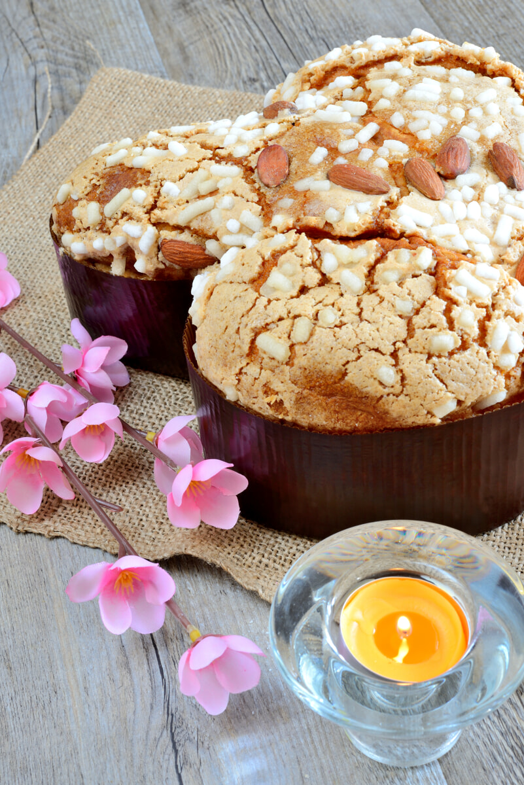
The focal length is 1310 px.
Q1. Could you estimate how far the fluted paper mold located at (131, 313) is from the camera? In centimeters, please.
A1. 51.6

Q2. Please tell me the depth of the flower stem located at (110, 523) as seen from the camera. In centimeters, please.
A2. 44.4

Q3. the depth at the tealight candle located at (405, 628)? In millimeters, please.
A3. 394

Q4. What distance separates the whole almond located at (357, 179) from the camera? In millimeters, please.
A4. 451

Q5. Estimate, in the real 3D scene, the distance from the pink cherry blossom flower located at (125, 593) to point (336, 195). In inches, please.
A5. 6.0

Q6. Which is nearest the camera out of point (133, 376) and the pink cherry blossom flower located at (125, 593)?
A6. pink cherry blossom flower located at (125, 593)

